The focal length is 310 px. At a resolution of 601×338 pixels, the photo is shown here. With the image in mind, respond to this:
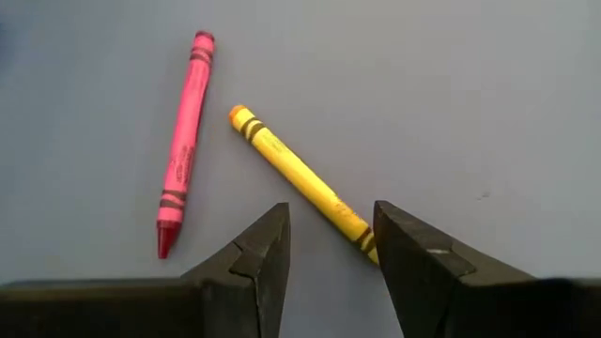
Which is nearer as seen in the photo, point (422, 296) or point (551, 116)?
point (422, 296)

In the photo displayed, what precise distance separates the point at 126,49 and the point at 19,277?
0.095 m

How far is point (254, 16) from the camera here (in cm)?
14.4

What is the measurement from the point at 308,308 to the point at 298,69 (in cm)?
9.9

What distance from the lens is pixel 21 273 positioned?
0.335ft

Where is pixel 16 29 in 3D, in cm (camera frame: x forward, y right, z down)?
(12.9, -12.0, -5.9)

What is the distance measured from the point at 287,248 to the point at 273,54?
86 mm

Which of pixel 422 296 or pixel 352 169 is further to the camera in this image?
pixel 352 169

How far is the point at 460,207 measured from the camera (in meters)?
0.126

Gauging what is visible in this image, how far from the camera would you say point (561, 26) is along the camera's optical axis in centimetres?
16.4

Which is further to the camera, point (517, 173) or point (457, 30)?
point (457, 30)

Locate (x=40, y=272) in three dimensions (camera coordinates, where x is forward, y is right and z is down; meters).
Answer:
(0.103, -0.088, 0.036)

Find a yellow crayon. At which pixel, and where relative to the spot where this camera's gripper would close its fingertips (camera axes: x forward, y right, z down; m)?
(300,178), offset (0.006, -0.010, -0.014)

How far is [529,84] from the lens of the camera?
0.150 meters

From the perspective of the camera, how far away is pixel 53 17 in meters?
0.132

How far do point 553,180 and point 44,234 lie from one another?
20.6 centimetres

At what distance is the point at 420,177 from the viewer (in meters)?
0.128

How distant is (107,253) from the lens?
0.350ft
